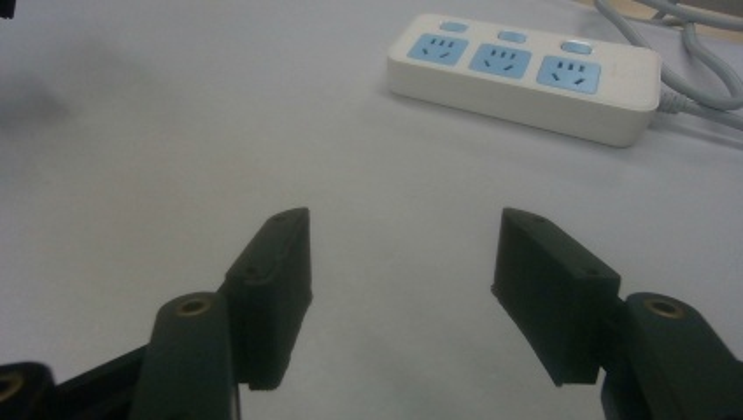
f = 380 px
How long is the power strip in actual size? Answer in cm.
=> 16.2
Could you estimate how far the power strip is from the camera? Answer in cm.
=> 23.5
